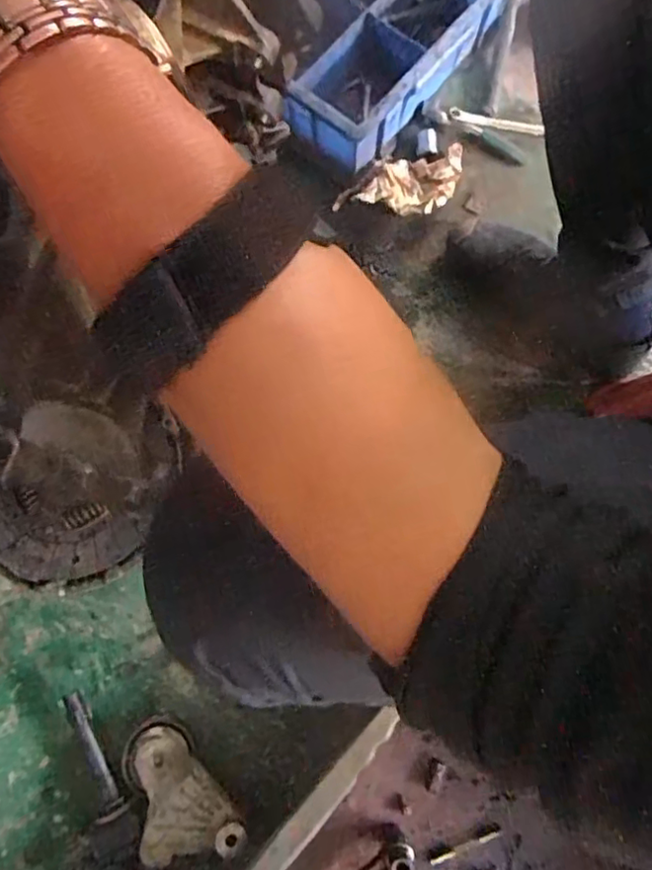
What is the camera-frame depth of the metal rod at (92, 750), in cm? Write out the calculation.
Edges: (76, 691), (114, 821)
Actual span across the view ≈ 13.1 cm
Span in the image = √((114 - 76)² + (821 - 691)²) = 135 px
Focal length ≈ 590 px
Depth = focal length · actual span / span in the image = 590 · 13.1 / 135 = 57.3 cm
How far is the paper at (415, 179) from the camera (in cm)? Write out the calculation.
Edges: (355, 199), (462, 172)
Actual span across the view ≈ 13.3 cm
Span in the image = √((462 - 355)² + (199 - 172)²) = 110 px
Depth = focal length · actual span / span in the image = 590 · 13.3 / 110 = 71.3 cm
